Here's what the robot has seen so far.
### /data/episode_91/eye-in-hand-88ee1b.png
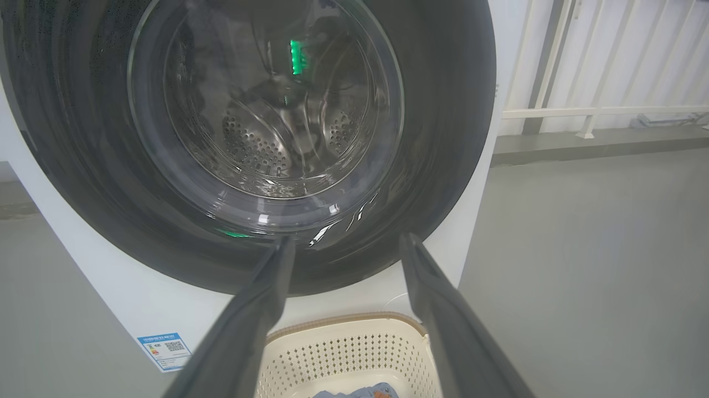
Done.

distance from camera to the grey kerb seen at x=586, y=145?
1.267 m
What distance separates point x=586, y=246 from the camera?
0.744 m
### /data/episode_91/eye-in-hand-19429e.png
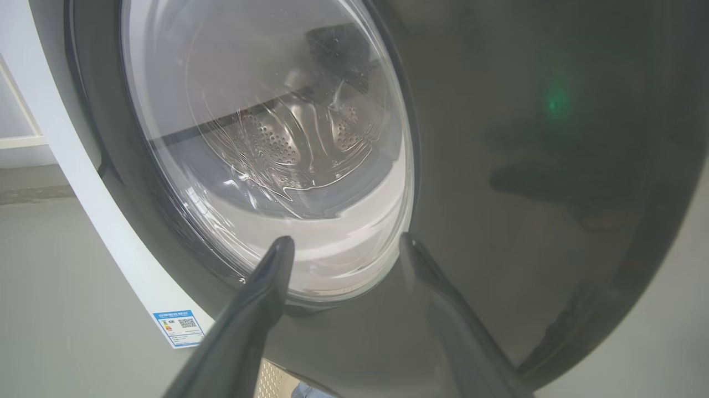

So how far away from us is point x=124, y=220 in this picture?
0.357 m
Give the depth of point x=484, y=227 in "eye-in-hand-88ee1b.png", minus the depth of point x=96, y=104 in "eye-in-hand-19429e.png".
0.572 m
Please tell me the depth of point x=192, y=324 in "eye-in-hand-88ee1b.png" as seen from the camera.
0.418 m
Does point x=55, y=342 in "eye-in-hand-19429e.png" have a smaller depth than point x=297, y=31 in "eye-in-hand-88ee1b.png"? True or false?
false
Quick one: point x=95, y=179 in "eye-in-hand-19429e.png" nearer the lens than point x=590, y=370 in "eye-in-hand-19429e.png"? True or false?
true
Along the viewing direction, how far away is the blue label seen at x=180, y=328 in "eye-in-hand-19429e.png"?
0.476 m
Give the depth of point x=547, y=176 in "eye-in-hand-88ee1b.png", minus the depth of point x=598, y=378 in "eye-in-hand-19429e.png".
0.635 m
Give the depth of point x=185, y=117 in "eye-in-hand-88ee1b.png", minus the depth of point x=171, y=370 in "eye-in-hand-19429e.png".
-0.182 m
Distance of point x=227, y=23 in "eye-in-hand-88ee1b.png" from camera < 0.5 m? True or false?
true
